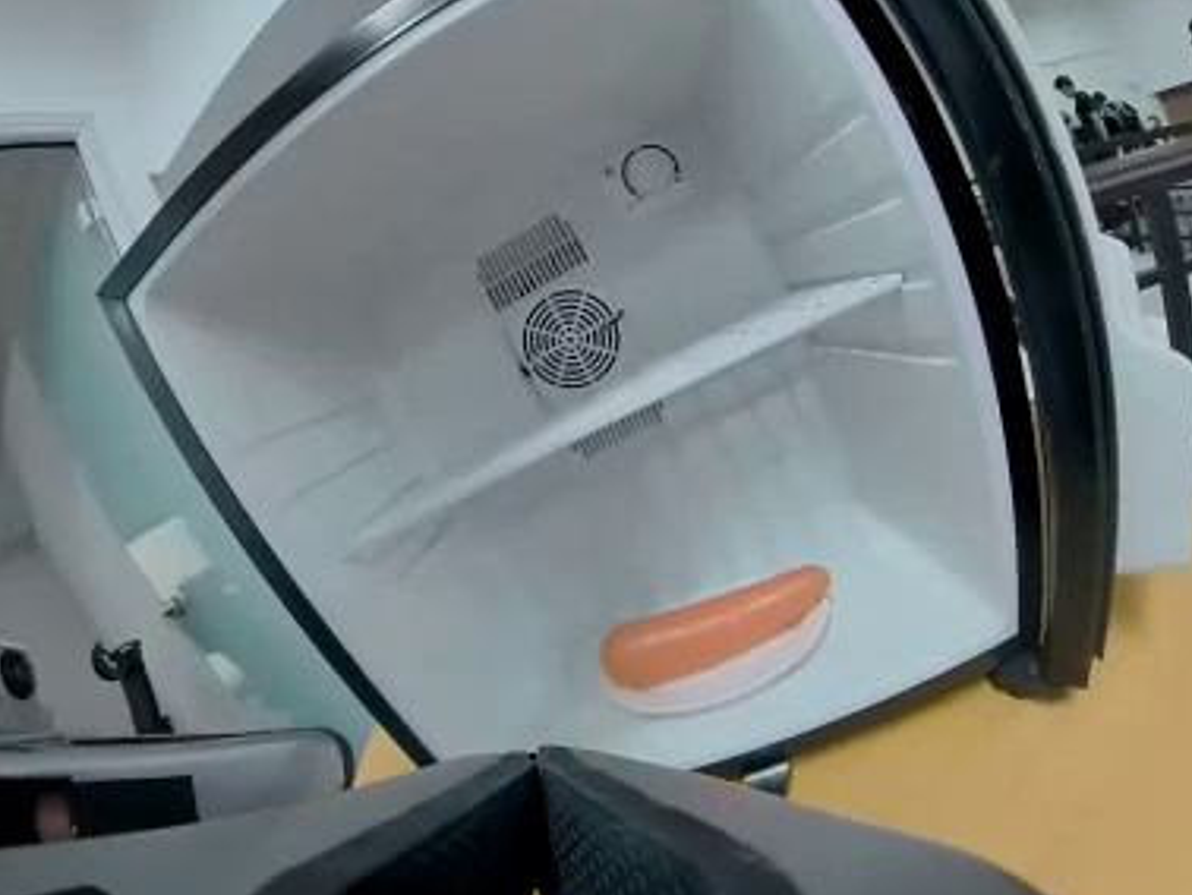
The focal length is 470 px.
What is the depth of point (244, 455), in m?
0.247
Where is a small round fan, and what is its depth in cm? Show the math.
Pixel: (572, 345)
Edges: (521, 338), (622, 338)
Size in pixels = 622 - 521 = 101 px
Real size ≈ 8.5 cm
Depth = focal length × real size / size in pixels = 470 × 8.5 / 101 = 39.6 cm
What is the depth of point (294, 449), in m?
0.290
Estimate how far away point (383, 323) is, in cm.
40.2
